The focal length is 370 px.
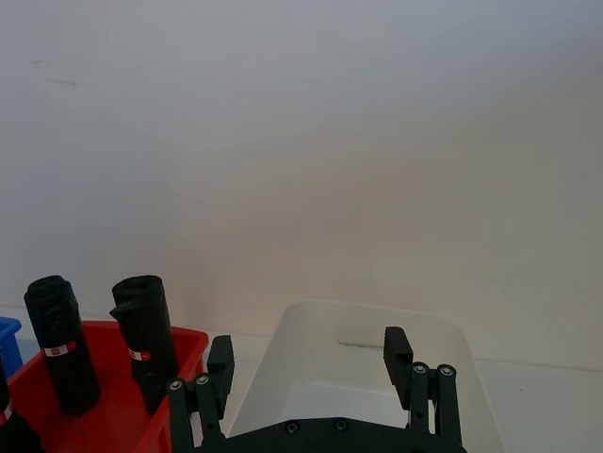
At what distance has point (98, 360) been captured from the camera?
477mm

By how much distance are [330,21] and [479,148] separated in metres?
0.22

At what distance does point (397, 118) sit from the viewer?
1.379 ft

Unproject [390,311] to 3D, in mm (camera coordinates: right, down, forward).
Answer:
(102, 96, 419)

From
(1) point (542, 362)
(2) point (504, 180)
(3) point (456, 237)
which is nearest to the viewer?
(2) point (504, 180)

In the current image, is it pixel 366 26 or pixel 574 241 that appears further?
pixel 574 241

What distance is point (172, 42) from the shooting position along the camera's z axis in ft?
1.40

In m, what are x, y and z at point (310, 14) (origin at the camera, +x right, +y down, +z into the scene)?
(0.011, -0.228, 0.396)

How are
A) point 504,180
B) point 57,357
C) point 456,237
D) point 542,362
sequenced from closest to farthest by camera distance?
1. point 57,357
2. point 504,180
3. point 456,237
4. point 542,362

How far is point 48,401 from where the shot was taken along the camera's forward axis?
0.41 metres

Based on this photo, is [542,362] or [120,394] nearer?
[120,394]

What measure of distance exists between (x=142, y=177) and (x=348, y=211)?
275 millimetres

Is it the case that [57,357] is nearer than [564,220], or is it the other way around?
[57,357]

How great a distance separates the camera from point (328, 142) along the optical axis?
441mm

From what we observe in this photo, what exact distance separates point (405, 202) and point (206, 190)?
0.832ft

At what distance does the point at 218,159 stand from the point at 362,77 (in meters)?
0.20

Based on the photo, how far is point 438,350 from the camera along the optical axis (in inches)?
16.05

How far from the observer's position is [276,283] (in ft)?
1.71

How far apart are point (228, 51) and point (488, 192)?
1.126 ft

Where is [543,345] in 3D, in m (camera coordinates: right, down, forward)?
(0.326, 0.159, 0.493)

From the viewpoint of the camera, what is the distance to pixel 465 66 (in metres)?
0.39

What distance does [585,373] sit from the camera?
48.8 centimetres

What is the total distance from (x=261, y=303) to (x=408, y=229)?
0.23 m
